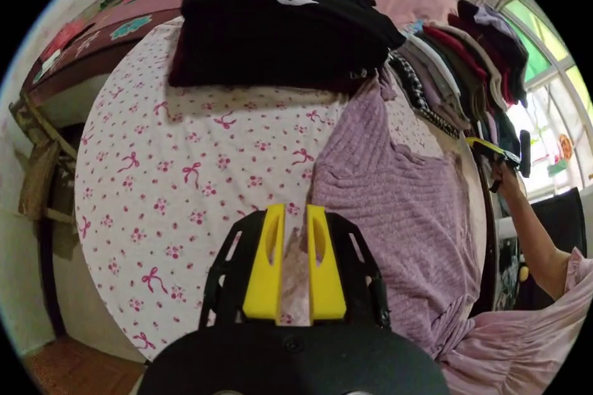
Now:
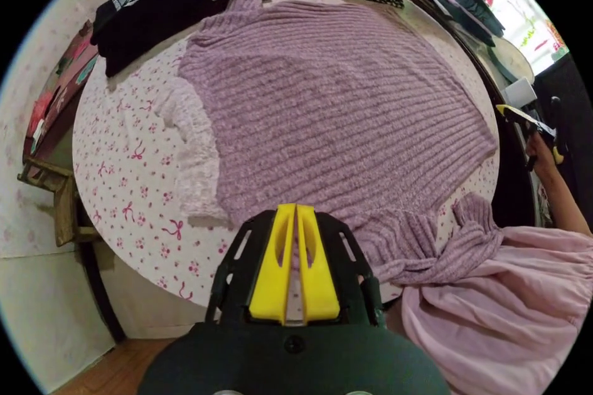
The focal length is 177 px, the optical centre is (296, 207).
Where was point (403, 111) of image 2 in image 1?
[444, 279]
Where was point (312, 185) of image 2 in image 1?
hidden
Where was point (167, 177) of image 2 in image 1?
hidden
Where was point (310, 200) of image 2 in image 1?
hidden
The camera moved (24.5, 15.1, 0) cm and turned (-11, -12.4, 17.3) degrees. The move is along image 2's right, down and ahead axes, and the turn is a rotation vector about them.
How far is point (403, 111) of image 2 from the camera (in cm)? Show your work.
In image 1: (444, 279)
Lens distortion: too large to triangulate
Estimated depth ~ 23.1 cm
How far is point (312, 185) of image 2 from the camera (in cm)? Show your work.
In image 1: hidden, so can't triangulate
Estimated depth ~ 20.8 cm
